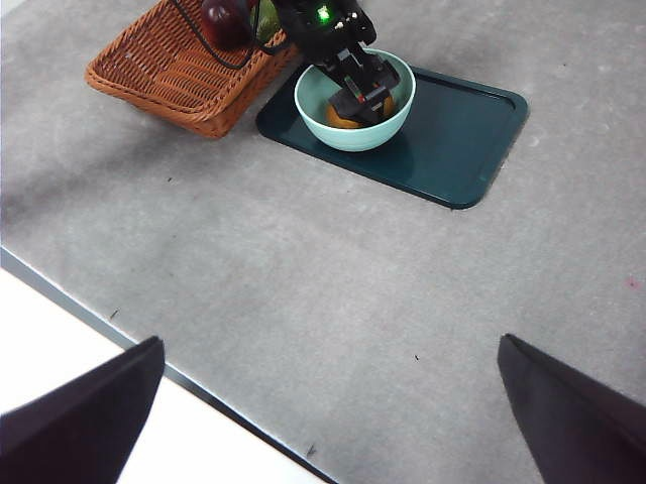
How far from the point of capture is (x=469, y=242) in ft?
1.358

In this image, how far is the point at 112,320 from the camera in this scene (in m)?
0.414

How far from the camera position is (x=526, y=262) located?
397mm

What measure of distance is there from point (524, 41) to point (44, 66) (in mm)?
634

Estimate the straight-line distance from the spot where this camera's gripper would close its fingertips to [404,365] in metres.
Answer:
0.256

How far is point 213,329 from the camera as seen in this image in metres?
0.398

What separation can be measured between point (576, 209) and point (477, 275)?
116mm

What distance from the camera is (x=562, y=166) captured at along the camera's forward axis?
0.445m

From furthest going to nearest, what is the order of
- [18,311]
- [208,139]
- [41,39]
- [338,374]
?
[41,39] → [208,139] → [18,311] → [338,374]

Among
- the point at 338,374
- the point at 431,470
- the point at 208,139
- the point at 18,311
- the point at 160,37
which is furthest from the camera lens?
the point at 160,37

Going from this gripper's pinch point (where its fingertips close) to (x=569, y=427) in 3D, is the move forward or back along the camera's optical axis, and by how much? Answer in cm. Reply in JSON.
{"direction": "back", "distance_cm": 3.2}

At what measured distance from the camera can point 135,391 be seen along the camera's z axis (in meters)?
0.107

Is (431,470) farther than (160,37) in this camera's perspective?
No

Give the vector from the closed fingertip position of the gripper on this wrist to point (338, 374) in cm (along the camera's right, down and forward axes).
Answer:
(0.5, 7.8, 24.2)

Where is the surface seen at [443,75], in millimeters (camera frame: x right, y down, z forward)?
(128, -190, 523)

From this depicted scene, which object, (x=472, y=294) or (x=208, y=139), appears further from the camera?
(x=208, y=139)

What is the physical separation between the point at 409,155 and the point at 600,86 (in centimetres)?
22.6

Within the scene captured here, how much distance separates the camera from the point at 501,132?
0.470 metres

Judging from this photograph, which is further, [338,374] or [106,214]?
[106,214]

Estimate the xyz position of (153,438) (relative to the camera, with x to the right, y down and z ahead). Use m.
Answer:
(-0.138, 0.154, 0.357)

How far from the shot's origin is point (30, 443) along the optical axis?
0.249 ft

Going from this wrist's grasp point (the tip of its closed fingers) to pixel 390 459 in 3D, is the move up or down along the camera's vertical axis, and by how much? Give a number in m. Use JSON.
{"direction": "down", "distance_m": 0.128}

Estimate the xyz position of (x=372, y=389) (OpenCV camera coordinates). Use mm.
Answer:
(33, 117, 356)

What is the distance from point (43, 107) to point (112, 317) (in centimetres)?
34.0

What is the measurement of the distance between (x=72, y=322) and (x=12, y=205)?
0.180 meters

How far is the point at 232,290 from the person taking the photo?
41.6 cm

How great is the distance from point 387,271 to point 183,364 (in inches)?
7.58
